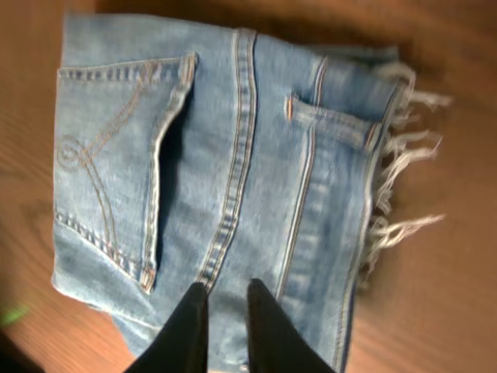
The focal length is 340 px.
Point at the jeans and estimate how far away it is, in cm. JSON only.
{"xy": [224, 140], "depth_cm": 19.4}
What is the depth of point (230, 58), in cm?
18.4
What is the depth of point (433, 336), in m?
0.210
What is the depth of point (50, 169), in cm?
30.5
